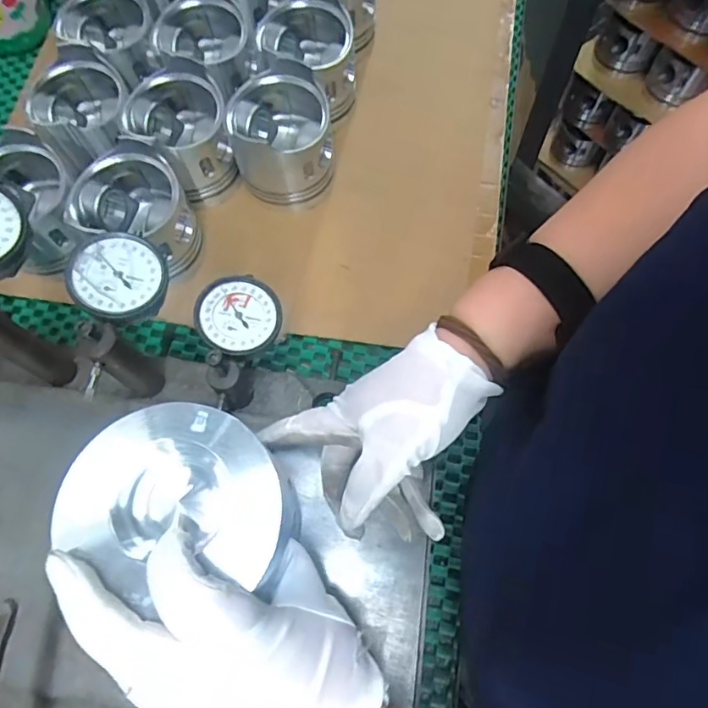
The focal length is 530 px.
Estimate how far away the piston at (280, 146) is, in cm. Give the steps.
Endpoints: (280, 73), (280, 205)
Actual size ≈ 13.5 cm
Size in pixels = 205 - 73 = 132 px
Distance = focal length · actual size / size in pixels = 530 · 13.5 / 132 = 54.2 cm
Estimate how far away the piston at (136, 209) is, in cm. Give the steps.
Endpoints: (73, 184), (201, 248)
Actual size ≈ 13.8 cm
Size in pixels = √((201 - 73)² + (248 - 184)²) = 143 px
Distance = focal length · actual size / size in pixels = 530 · 13.8 / 143 = 51.1 cm
